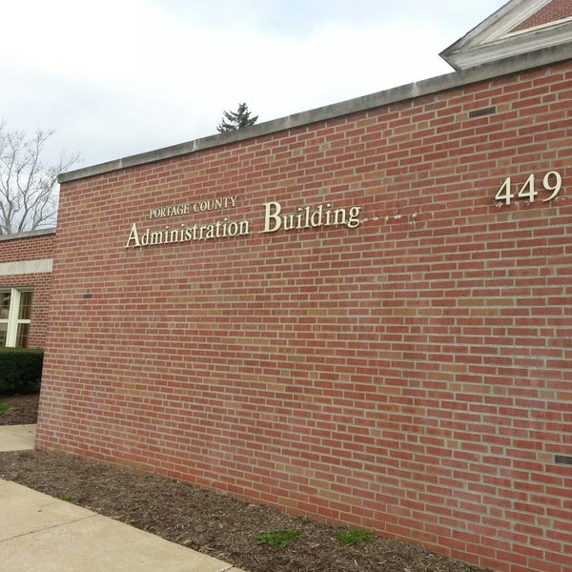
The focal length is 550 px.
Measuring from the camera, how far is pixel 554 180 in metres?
3.92

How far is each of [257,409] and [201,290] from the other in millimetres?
1436

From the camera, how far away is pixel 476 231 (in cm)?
419

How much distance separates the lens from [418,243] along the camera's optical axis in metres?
4.46

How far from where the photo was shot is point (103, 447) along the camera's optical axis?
650 centimetres

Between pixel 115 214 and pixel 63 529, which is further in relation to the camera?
pixel 115 214

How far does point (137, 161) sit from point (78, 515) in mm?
3977

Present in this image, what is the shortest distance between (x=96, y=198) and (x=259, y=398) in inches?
144

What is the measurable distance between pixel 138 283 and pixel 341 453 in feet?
10.5

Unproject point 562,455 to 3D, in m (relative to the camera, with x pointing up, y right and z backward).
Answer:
(-1.12, 1.83, -3.65)

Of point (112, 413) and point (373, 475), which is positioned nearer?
point (373, 475)

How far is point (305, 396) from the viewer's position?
492 centimetres

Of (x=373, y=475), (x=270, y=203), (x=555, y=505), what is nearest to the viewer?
(x=555, y=505)

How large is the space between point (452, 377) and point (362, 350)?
0.78m

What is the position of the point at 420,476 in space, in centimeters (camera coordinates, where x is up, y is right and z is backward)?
(-144, 102, -420)

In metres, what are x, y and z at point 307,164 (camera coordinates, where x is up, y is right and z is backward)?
(1.15, 0.20, -5.23)

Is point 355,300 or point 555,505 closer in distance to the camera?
point 555,505

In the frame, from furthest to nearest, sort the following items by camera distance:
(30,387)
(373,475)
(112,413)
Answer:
(30,387) > (112,413) > (373,475)

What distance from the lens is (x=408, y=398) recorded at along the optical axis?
4328 mm

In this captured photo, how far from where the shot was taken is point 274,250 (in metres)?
5.34

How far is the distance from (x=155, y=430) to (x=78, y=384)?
147 centimetres

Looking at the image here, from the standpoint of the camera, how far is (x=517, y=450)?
12.5 ft

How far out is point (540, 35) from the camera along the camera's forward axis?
14008mm
